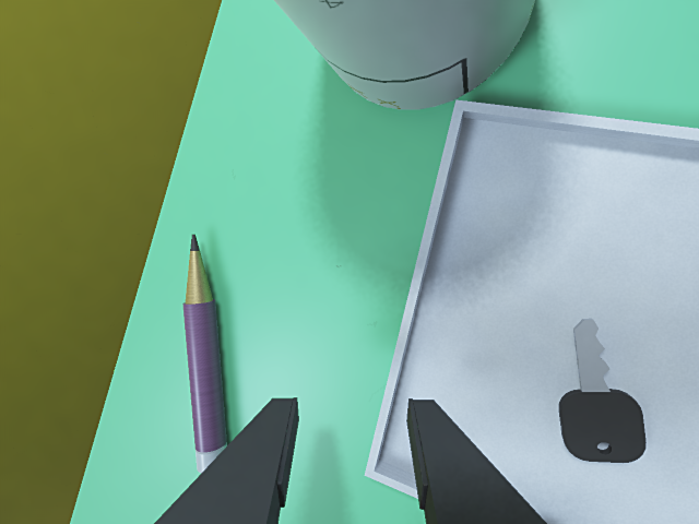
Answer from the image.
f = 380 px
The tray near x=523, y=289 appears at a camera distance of 0.129 metres.
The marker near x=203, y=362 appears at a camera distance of 0.163 metres.
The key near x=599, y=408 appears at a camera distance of 0.122 metres.
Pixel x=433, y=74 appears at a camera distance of 0.107 metres.
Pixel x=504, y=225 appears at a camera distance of 0.130 metres.
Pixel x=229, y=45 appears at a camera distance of 0.162 metres.
